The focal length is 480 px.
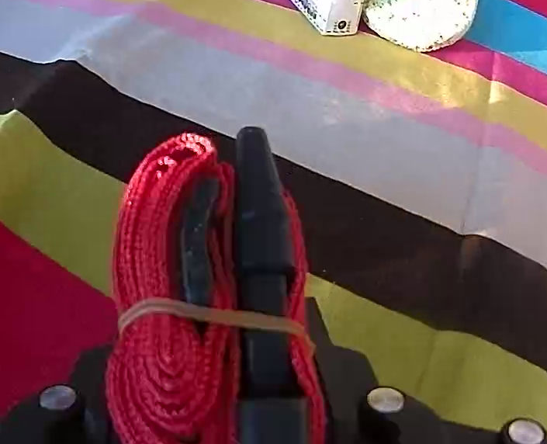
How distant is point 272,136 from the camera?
206 millimetres

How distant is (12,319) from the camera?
0.461 feet

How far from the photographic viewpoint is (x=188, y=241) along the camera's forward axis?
84 millimetres

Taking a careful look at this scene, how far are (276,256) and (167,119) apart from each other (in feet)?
0.457

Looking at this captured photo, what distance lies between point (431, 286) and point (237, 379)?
0.353 feet

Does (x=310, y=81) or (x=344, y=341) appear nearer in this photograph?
(x=344, y=341)

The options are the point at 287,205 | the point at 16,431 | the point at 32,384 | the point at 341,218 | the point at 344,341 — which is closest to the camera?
the point at 16,431

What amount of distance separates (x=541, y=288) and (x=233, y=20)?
8.66 inches

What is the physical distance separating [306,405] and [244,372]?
0.040 ft

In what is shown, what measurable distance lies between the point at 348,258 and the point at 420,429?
10.1 cm

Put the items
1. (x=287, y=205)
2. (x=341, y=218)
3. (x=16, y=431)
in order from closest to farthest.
(x=16, y=431) → (x=287, y=205) → (x=341, y=218)

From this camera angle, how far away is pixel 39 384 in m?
0.129

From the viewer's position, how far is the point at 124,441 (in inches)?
2.75

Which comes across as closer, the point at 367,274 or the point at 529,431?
the point at 529,431

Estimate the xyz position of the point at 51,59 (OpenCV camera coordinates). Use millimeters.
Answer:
(-119, -87, 227)

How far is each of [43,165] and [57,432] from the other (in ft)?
0.465

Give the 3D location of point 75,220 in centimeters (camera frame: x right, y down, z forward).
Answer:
(-7.3, 0.0, 16.7)

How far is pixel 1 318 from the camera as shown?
0.140 meters

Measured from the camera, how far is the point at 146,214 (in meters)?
0.085

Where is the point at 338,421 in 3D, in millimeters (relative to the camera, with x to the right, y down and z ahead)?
(12, 34, 76)

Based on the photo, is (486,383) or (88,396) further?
(486,383)

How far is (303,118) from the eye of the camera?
0.705 ft

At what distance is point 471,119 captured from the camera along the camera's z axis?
0.753 feet
